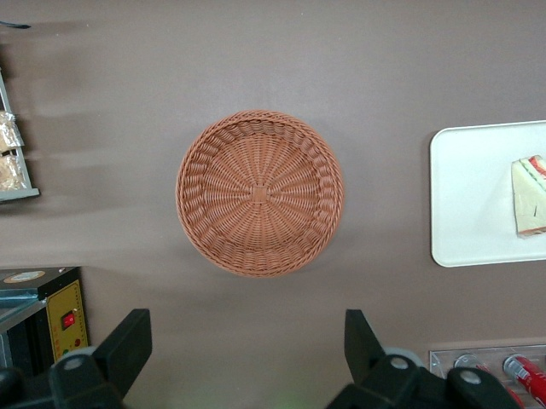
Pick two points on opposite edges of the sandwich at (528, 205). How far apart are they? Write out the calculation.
Physical size ~ 15.0 cm
Edge pixels: (528, 157), (528, 236)
Size in the image = 236 - 157 = 79 px
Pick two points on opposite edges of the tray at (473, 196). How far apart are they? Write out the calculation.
Physical size ~ 26.3 cm
Edge pixels: (487, 125), (487, 263)
Size in the image = 263 - 125 = 138 px
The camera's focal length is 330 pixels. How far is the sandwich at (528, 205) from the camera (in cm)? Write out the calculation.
Depth = focal length * physical size / size in the image = 330 * 15.0 / 79 = 62.7 cm
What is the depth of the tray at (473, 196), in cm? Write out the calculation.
Depth = focal length * physical size / size in the image = 330 * 26.3 / 138 = 62.9 cm
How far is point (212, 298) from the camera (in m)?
0.657
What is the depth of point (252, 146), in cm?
60.9
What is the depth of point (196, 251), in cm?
64.4
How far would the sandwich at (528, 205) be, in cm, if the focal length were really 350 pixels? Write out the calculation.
Depth = focal length * physical size / size in the image = 350 * 15.0 / 79 = 66.5 cm
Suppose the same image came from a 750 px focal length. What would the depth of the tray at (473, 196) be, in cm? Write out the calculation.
Depth = focal length * physical size / size in the image = 750 * 26.3 / 138 = 142.9 cm
